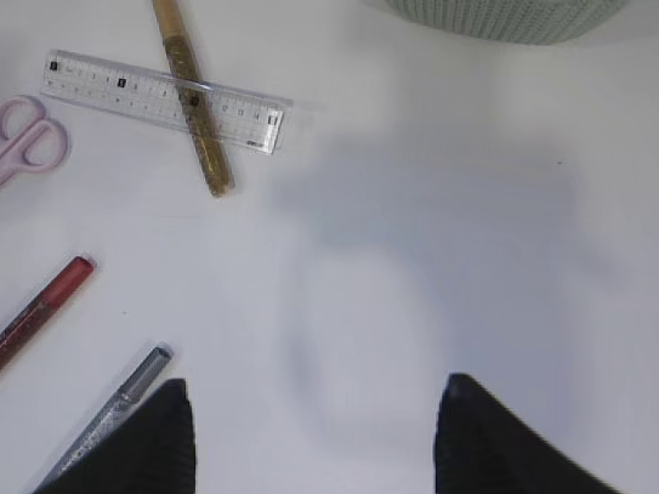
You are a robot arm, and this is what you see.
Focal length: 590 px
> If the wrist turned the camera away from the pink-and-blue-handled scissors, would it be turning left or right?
Right.
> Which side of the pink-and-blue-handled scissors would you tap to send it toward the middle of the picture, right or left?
Left.
